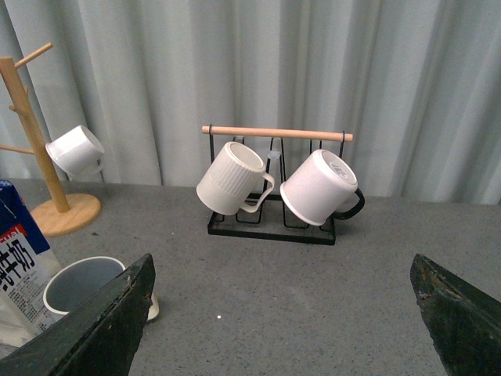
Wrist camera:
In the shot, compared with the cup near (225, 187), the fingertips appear lower.
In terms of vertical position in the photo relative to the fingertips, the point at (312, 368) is further down.
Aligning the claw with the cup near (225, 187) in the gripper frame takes 5.0 cm to the left and 16.8 cm down.
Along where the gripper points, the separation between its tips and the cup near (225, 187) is 34.8 cm.
